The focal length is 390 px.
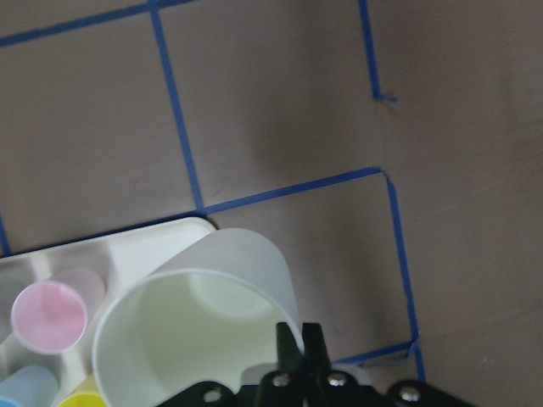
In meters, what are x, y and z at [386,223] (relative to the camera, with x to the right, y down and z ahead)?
(0.136, 0.025, 0.481)

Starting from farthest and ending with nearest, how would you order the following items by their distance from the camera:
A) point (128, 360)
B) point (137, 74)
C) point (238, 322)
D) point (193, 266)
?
point (137, 74)
point (238, 322)
point (128, 360)
point (193, 266)

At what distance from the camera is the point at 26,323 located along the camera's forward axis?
0.405 m

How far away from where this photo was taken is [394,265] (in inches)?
19.17

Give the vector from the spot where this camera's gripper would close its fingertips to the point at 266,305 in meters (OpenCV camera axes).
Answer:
(-0.016, -0.003, 0.052)

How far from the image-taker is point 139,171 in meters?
0.459

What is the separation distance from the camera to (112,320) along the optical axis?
0.154 meters

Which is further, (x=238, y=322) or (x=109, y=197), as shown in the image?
(x=109, y=197)

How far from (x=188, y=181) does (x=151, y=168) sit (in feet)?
0.150

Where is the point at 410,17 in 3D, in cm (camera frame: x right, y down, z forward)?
(15.8, -21.8, 45.8)

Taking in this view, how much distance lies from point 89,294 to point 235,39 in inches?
12.95

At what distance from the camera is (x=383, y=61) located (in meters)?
0.461

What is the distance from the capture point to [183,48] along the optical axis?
446 millimetres

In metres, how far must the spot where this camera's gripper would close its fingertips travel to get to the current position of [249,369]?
0.036

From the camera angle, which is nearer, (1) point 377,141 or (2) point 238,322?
(2) point 238,322

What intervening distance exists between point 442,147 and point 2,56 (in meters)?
0.517

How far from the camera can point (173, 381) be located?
6.94 inches

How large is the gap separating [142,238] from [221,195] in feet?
0.348

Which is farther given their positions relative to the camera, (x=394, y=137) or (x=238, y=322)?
(x=394, y=137)

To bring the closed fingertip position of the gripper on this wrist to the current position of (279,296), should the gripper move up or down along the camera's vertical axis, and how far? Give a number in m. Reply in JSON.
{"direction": "up", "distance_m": 0.023}

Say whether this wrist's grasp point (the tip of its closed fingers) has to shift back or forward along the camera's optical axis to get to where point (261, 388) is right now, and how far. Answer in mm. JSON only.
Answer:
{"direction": "back", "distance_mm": 51}

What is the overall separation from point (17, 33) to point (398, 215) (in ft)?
1.594

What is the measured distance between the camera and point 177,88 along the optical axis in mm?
450

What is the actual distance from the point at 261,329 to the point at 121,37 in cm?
38.7

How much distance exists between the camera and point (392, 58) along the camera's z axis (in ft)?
1.515

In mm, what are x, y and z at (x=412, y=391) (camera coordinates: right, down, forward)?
(37, 51, 105)

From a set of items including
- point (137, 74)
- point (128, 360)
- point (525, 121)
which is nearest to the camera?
point (128, 360)
